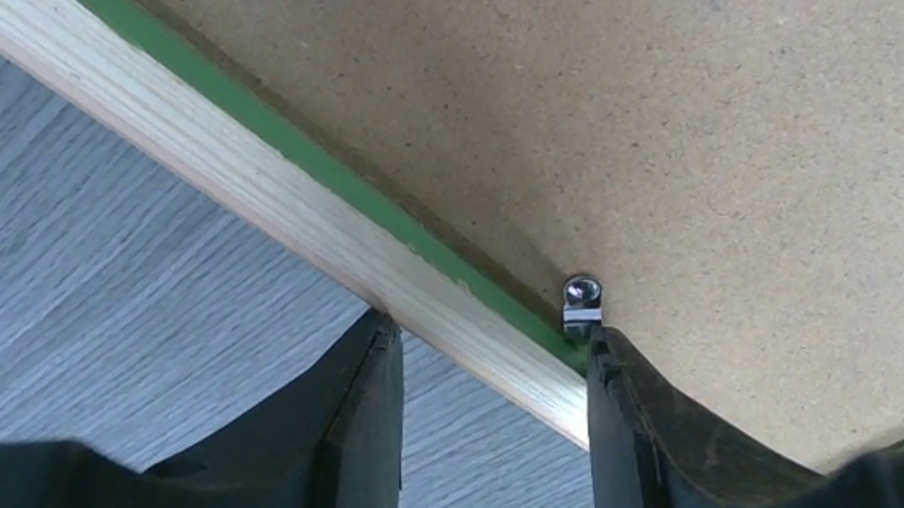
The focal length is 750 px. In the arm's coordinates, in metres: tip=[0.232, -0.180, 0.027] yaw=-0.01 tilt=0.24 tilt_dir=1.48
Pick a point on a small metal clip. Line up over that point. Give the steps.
Small metal clip: pixel (581, 287)
Going straight down, the gripper lands at: (502, 336)
Error right in the picture ~ 0.016 m
Error up in the picture ~ 0.006 m
Picture right, in the arm's axes = (cos(yaw), sin(yaw)) = (cos(-0.01), sin(-0.01)) = (1.000, -0.010)
Picture up, in the arm's axes = (-sin(yaw), cos(yaw)) = (0.010, 1.000)
Move = error right * picture right + error up * picture up = 0.016 * (1.000, -0.010) + 0.006 * (0.010, 1.000) = (0.016, 0.006) m
Goal = tip + move = (0.232, -0.180) + (0.016, 0.006) = (0.248, -0.174) m
Length of the move = sqrt(0.016**2 + 0.006**2) = 0.017 m
Already lined up (within 0.02 m)? 0.017 < 0.02, so yes
